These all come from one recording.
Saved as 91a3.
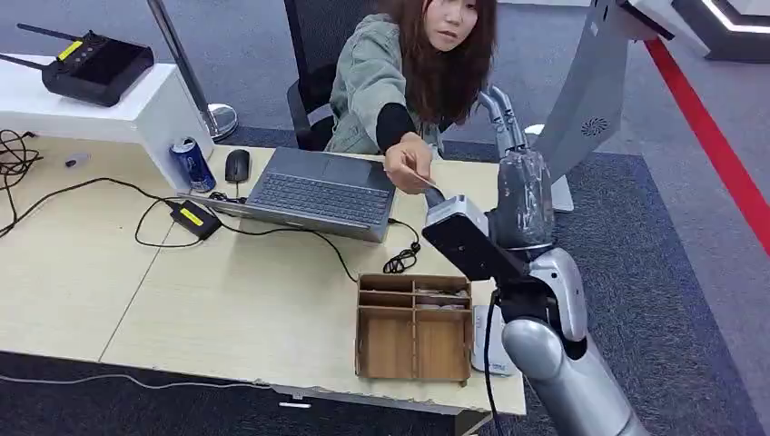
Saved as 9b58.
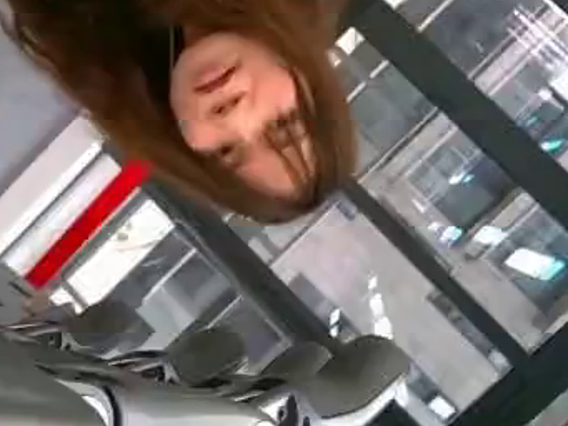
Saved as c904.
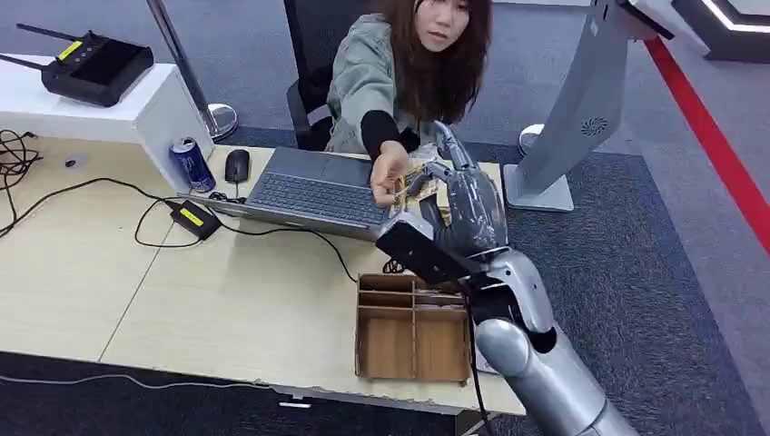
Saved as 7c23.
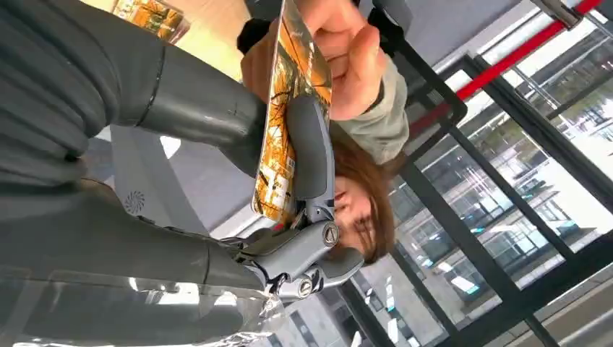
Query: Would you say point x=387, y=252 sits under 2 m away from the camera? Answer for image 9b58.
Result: No
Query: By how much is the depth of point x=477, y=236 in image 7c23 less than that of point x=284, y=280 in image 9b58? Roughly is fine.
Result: 0.5 m
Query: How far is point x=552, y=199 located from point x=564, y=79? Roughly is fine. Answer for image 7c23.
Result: 1.3 m
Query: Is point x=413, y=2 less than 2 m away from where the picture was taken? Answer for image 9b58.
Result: No
